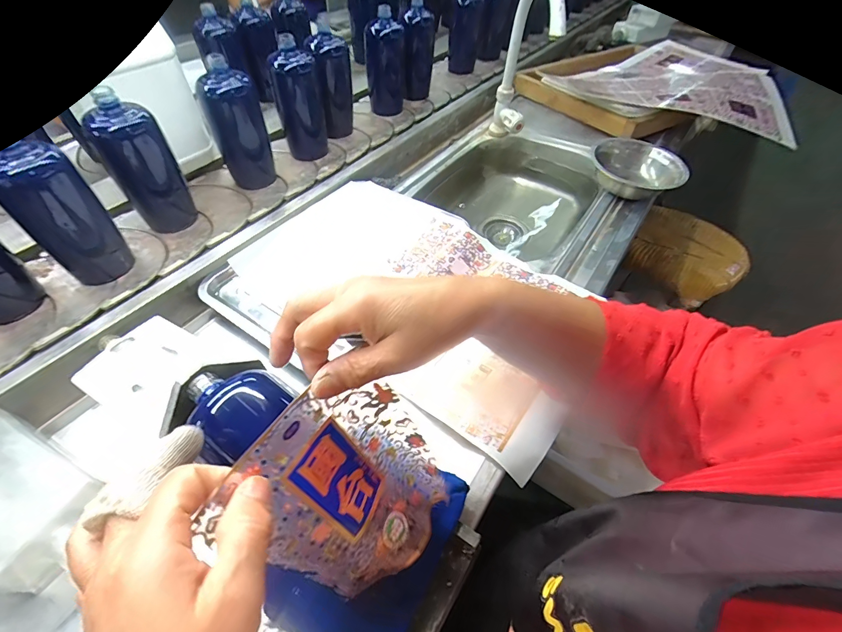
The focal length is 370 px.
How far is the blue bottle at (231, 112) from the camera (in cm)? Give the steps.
Opposite edges: (210, 53), (264, 188)
Actual span ≈ 23.7 cm
Span in the image = √((264 - 210)² + (188 - 53)²) = 145 px
Depth = focal length · actual span / span in the image = 370 · 23.7 / 145 = 60.5 cm
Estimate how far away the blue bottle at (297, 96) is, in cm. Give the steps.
Opposite edges: (285, 32), (308, 161)
Actual span ≈ 23.8 cm
Span in the image = √((308 - 285)² + (161 - 32)²) = 131 px
Depth = focal length · actual span / span in the image = 370 · 23.8 / 131 = 67.2 cm
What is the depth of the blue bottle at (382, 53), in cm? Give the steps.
Opposite edges: (383, 4), (385, 116)
Actual span ≈ 25.0 cm
Span in the image = √((385 - 383)² + (116 - 4)²) = 112 px
Depth = focal length · actual span / span in the image = 370 · 25.0 / 112 = 82.6 cm
